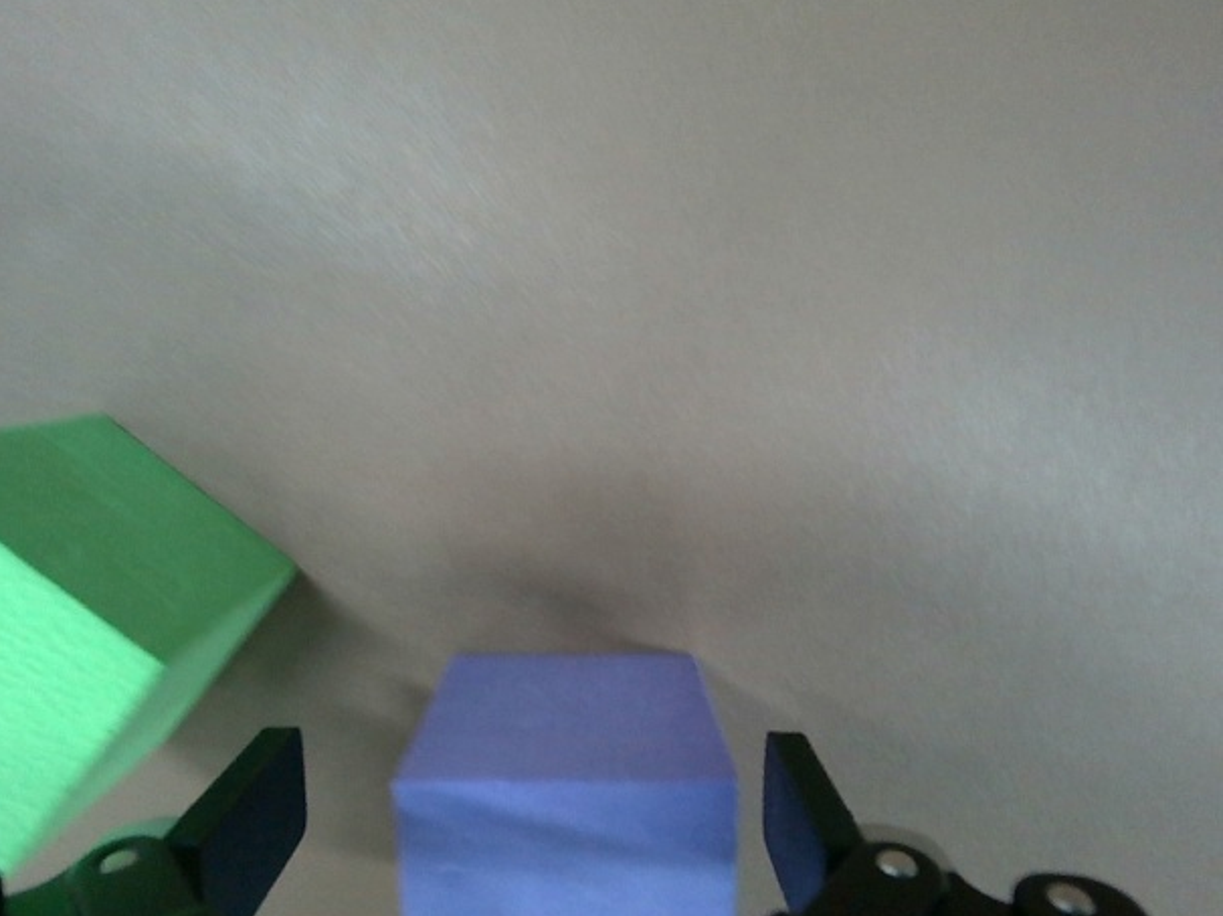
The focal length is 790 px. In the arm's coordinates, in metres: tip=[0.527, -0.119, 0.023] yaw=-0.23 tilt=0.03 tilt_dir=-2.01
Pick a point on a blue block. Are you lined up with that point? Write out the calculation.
Blue block: pixel (565, 789)
Where the gripper would land: (533, 776)
Offset right in the picture ~ 0.008 m
Offset up in the picture ~ 0.013 m
Picture right, in the arm's axes = (cos(yaw), sin(yaw)) = (cos(-0.23), sin(-0.23)) = (0.974, -0.228)
Picture up, in the arm's axes = (-sin(yaw), cos(yaw)) = (0.228, 0.974)
Move = offset right * picture right + offset up * picture up = 0.008 * (0.974, -0.228) + 0.013 * (0.228, 0.974) = (0.011, 0.011) m
Target = tip + move = (0.527, -0.119) + (0.011, 0.011) = (0.538, -0.108) m
Length of the move = sqrt(0.011**2 + 0.011**2) = 0.016 m
Lined up (within 0.02 m)? 0.016 < 0.02, so yes
